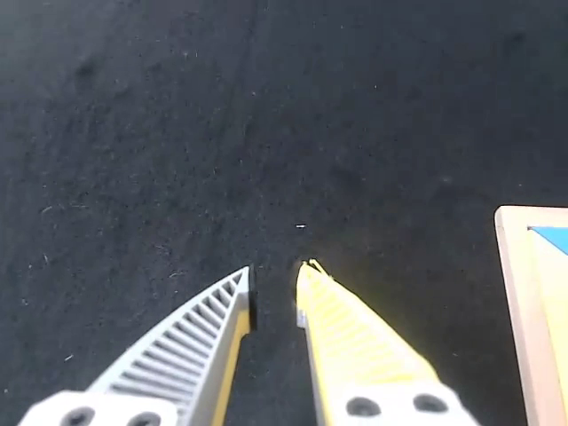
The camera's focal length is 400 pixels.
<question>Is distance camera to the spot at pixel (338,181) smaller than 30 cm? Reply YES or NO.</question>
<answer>YES.</answer>
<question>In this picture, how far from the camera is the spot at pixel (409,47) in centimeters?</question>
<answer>24 cm.</answer>
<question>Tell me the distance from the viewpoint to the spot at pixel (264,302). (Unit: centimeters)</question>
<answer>18 cm.</answer>
